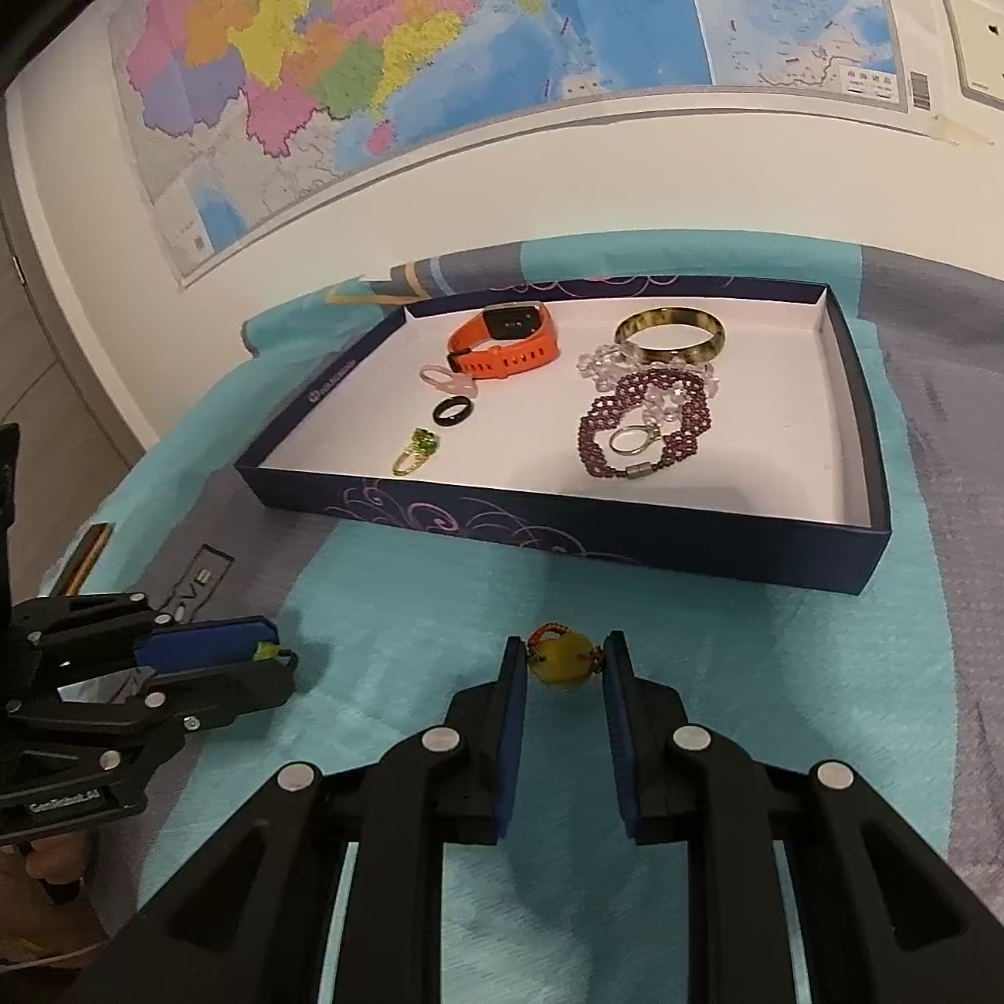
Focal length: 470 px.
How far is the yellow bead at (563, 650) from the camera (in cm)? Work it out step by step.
Real size ≈ 1.7 cm
Edge pixels: (563, 625), (563, 686)
Size in pixels = 686 - 625 = 61 px
Distance = focal length * real size / size in pixels = 470 * 1.7 / 61 = 13.1 cm
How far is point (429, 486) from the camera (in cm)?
16.1
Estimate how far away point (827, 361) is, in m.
0.211
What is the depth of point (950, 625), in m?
0.113
